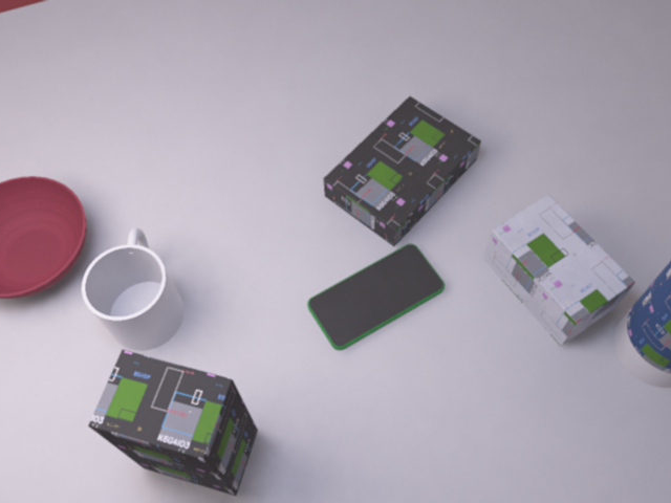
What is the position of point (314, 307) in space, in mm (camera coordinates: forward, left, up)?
(758, 23, -60)

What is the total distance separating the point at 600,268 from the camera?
27.87 inches

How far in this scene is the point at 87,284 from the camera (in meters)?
0.70

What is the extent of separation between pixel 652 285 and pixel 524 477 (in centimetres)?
21.6

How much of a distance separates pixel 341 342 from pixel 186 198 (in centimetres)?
26.2

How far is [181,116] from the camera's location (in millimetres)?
898

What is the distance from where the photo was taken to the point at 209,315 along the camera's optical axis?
766mm

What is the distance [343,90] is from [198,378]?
1.573 feet

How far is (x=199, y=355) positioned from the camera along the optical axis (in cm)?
74.4

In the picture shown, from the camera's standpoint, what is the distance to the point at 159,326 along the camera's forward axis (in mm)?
719

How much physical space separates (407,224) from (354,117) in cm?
18.1

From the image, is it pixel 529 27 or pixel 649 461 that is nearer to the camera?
pixel 649 461

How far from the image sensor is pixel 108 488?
682 millimetres

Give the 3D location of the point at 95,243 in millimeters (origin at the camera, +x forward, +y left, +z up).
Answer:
(813, 276, 9)

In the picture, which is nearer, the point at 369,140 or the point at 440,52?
the point at 369,140

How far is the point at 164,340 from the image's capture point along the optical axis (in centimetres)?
74.5
